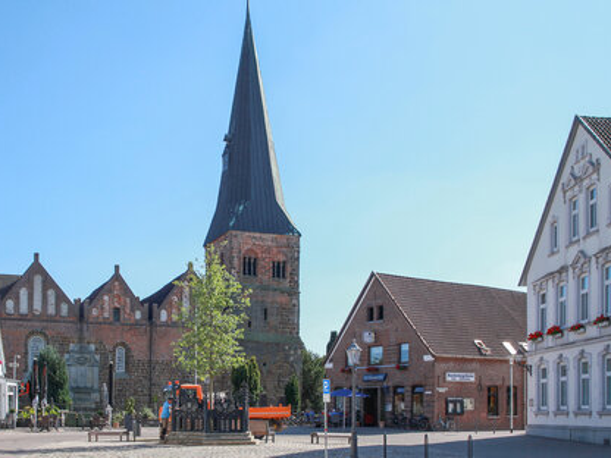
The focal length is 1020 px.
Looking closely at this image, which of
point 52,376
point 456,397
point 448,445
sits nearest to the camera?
point 448,445

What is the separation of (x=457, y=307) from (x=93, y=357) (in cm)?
2767

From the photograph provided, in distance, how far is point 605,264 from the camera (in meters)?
30.7

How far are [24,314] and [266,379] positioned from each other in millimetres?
20649

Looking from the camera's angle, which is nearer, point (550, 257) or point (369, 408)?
point (550, 257)

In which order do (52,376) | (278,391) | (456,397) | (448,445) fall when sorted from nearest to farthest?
1. (448,445)
2. (456,397)
3. (52,376)
4. (278,391)

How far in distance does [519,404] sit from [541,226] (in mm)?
15758

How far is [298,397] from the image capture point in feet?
251

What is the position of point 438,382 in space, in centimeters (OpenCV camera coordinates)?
(606, 701, 4720)

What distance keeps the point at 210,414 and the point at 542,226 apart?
13.6 meters

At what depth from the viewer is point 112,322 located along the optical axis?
69708mm

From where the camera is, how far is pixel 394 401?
5065cm

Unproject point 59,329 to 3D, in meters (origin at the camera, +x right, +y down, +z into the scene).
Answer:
(-16.53, 6.77, 68.16)

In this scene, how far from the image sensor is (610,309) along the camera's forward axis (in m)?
30.3

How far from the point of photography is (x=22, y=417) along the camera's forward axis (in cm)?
4860

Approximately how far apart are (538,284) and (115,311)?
39.5 metres

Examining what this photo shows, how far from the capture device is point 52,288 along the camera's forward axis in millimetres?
68254

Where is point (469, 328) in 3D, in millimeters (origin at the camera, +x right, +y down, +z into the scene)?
(8038, 4876, 50904)

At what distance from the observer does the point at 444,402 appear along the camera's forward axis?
4721cm

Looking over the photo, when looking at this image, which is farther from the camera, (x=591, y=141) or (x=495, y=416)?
(x=495, y=416)

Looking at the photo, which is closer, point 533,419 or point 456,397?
point 533,419

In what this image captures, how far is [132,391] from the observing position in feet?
228

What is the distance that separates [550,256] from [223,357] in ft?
73.3
